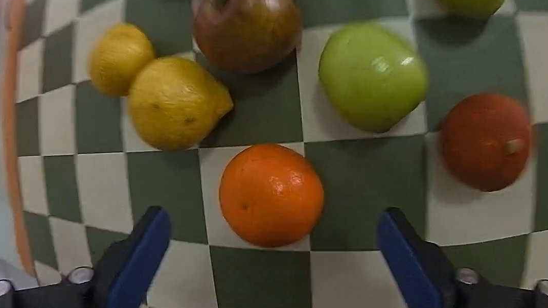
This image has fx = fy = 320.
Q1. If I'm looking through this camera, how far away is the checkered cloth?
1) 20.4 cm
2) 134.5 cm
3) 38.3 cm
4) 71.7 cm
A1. 1

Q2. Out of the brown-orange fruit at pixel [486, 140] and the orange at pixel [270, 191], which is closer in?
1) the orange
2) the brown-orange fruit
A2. 2

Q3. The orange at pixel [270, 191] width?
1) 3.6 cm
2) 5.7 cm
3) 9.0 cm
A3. 2

